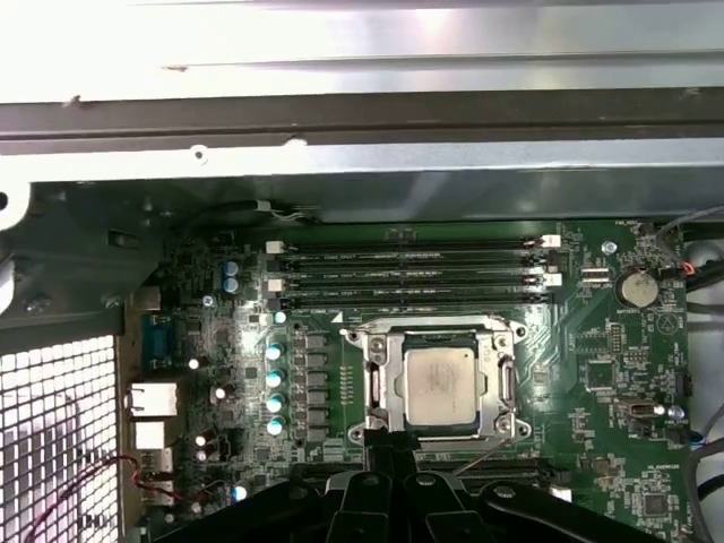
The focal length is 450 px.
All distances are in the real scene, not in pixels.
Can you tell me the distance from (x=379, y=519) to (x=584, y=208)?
18.8 centimetres

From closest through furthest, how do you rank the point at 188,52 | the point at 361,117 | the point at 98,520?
1. the point at 361,117
2. the point at 98,520
3. the point at 188,52

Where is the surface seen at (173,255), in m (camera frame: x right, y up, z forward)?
(-0.108, 0.013, 0.255)

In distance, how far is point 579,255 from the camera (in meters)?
0.254

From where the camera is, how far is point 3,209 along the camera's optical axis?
0.110 meters

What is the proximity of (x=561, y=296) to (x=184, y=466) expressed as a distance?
234mm

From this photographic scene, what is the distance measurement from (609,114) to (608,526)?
0.299 ft

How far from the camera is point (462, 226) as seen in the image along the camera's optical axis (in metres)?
0.253

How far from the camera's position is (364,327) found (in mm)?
252

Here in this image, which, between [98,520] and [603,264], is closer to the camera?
[98,520]

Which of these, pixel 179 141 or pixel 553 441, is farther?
pixel 553 441

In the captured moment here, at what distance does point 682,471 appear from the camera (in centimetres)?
25.1

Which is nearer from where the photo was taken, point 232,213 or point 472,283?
point 232,213

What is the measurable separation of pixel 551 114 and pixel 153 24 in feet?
0.913

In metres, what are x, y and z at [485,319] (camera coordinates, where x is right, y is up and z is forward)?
(0.069, -0.024, 0.251)

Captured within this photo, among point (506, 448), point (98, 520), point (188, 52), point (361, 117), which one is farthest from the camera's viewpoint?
point (188, 52)

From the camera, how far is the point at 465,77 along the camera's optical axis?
28.4cm

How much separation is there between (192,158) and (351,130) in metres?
0.038

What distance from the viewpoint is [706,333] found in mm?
268

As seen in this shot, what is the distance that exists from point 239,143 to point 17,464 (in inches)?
5.64

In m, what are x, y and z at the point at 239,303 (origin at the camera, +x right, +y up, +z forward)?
(-0.070, -0.015, 0.253)

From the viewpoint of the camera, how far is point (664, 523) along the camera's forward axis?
0.823 feet

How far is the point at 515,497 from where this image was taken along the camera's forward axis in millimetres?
103
